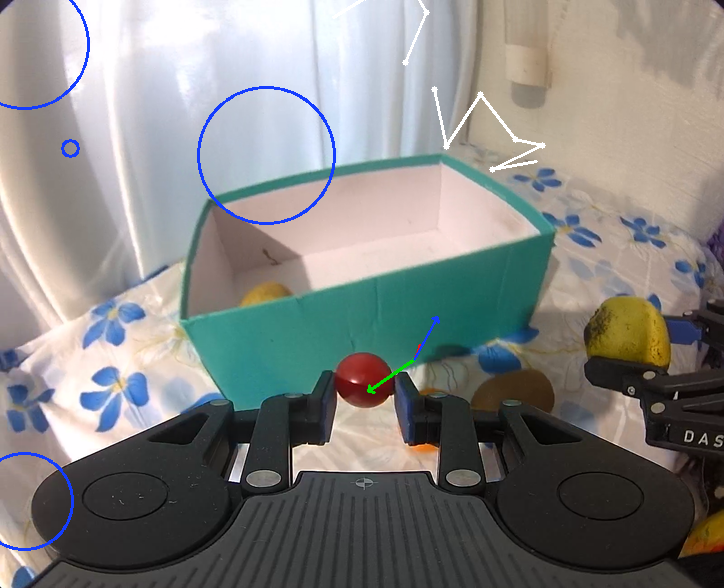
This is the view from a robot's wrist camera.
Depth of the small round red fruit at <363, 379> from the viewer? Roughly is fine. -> 13 cm.
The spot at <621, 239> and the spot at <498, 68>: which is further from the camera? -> The spot at <498, 68>.
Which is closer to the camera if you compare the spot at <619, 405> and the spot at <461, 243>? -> The spot at <619, 405>.
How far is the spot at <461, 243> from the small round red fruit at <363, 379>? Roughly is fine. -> 32 cm.
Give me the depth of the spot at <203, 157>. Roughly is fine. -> 38 cm.
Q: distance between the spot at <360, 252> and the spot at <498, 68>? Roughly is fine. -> 56 cm.
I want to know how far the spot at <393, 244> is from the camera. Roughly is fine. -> 42 cm.
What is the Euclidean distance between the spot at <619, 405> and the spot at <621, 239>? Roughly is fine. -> 33 cm.
